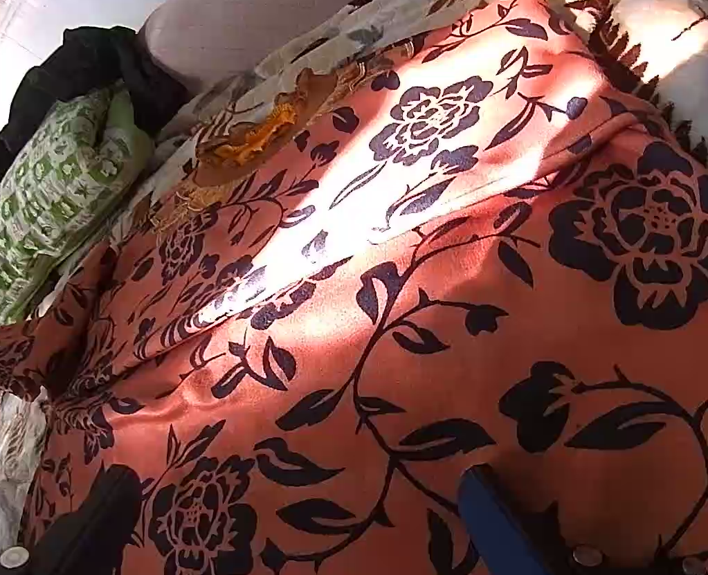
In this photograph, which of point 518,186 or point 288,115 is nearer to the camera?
point 518,186

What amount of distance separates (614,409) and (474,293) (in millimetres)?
63

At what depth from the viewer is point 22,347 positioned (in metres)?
0.294

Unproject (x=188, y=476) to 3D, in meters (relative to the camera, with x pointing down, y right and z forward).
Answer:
(0.085, -0.074, 0.169)

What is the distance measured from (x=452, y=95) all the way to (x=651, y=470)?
19.9 centimetres

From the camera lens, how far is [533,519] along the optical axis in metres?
0.079

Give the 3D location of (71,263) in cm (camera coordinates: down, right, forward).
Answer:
(-5.3, -44.3, 56.9)

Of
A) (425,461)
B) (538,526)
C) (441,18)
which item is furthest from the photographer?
(441,18)

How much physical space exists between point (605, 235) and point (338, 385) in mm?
111

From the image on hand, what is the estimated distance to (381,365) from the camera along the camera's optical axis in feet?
0.492

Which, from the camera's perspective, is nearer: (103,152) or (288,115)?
(288,115)

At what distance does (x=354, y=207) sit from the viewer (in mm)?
204

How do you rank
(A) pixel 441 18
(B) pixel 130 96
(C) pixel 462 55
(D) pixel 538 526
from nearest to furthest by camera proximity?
(D) pixel 538 526 < (C) pixel 462 55 < (A) pixel 441 18 < (B) pixel 130 96

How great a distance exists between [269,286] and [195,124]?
433 millimetres

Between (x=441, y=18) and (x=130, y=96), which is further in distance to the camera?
(x=130, y=96)

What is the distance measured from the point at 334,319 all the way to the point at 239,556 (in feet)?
0.328

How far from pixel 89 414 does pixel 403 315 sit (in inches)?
8.30

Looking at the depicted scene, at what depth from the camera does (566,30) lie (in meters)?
0.178

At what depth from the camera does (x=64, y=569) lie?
55 millimetres

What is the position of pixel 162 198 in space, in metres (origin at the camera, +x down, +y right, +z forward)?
(-0.097, -0.194, 0.402)

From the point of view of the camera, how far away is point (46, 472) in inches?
10.17

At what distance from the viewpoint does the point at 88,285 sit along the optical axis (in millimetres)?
361

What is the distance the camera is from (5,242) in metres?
0.500
